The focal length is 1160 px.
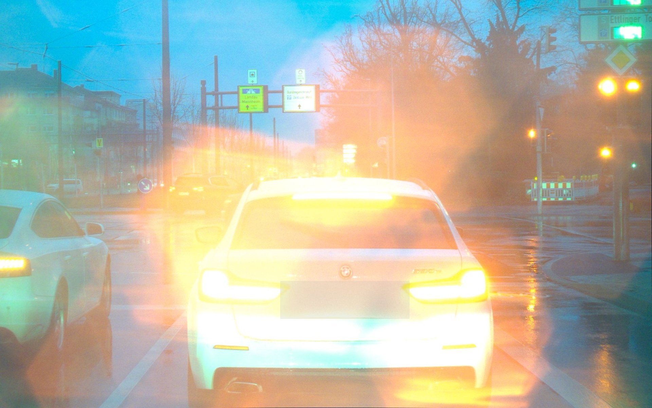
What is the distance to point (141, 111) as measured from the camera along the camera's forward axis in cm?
4804

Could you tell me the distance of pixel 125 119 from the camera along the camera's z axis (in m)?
52.3

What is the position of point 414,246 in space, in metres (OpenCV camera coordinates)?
(0.49, 0.25, 6.23)

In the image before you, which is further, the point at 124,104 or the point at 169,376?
the point at 124,104

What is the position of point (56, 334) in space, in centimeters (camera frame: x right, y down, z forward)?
(-205, 102, 893)

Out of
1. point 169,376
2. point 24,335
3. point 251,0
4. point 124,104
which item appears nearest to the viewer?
point 169,376

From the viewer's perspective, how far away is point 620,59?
19773 mm

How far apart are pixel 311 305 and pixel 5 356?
11.0ft

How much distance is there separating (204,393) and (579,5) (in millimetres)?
15149

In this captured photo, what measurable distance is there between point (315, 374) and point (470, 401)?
83 centimetres

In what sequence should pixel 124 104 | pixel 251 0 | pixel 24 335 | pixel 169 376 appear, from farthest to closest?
pixel 251 0 → pixel 124 104 → pixel 24 335 → pixel 169 376

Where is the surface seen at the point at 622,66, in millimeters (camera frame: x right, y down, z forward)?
(5085, -2252, 19803)

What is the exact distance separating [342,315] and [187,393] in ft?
3.00

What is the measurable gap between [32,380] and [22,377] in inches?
4.4

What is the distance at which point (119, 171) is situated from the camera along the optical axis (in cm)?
4804

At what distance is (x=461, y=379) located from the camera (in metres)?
6.18

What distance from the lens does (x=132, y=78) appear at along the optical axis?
48.0 metres

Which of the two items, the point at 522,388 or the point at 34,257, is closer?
the point at 522,388

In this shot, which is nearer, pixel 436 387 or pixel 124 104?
pixel 436 387

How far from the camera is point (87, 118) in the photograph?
171 ft

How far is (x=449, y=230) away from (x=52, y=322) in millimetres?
3926

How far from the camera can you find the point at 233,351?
6154mm

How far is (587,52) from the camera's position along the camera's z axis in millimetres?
19863
